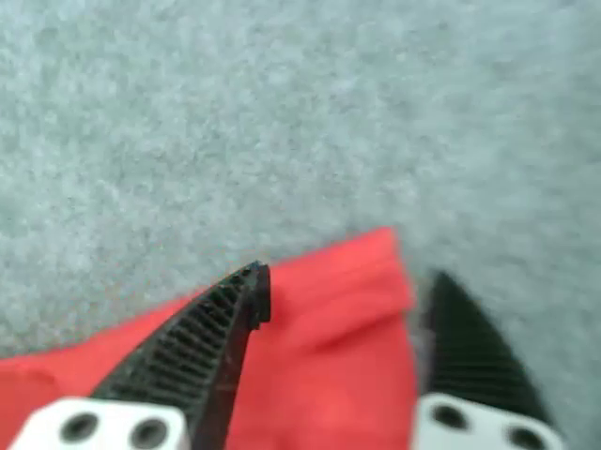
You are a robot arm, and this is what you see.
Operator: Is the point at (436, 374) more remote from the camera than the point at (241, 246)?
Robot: No.
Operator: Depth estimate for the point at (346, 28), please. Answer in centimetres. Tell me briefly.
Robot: 14.6 centimetres or so.
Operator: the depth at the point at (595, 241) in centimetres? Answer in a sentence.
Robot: That's 15.6 centimetres.
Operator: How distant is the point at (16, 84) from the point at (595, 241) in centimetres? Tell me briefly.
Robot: About 21.1 centimetres.
